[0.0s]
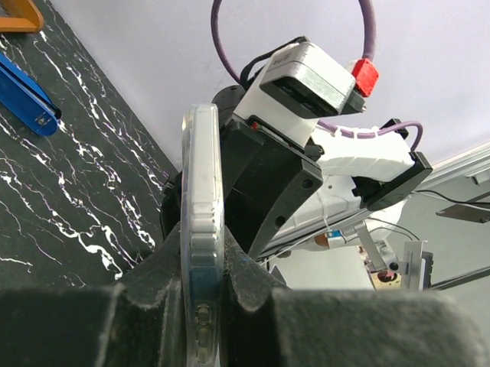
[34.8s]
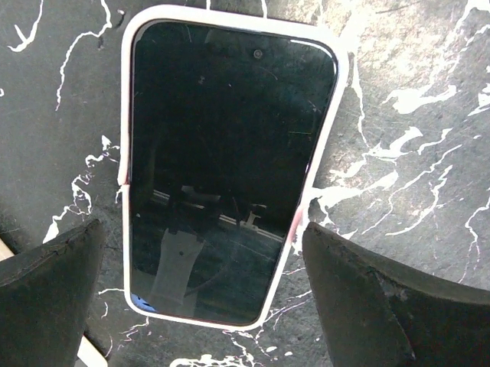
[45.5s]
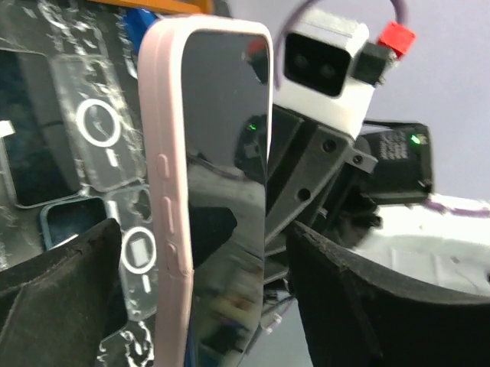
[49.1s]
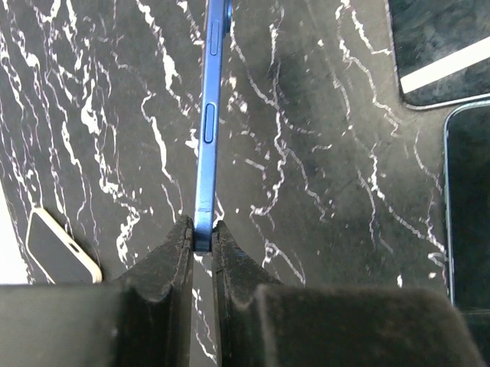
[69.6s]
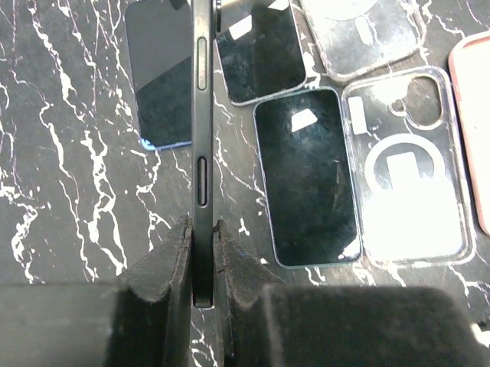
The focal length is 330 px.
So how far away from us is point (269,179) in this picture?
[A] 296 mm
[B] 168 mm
A

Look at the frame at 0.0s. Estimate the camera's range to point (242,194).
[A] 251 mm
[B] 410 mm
A

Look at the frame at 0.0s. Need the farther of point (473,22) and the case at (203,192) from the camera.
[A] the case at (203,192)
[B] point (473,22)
B

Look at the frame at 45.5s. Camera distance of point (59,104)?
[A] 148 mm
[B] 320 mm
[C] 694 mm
B

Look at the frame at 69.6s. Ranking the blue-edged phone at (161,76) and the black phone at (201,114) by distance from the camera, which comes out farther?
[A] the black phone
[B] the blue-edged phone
B

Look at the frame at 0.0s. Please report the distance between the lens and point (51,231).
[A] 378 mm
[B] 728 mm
A

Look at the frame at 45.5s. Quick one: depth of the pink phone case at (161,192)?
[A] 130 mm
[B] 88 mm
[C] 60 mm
B

